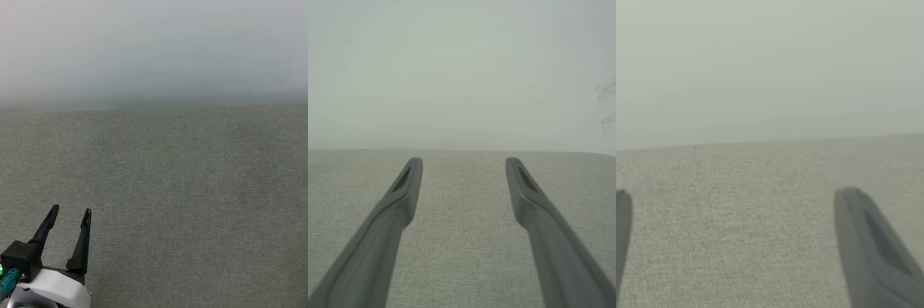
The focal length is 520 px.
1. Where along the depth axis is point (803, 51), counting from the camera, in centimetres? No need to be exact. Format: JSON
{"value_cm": 65}
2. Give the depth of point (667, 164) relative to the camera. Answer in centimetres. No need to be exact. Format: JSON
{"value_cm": 43}
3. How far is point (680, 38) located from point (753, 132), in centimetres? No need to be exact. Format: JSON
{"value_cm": 15}
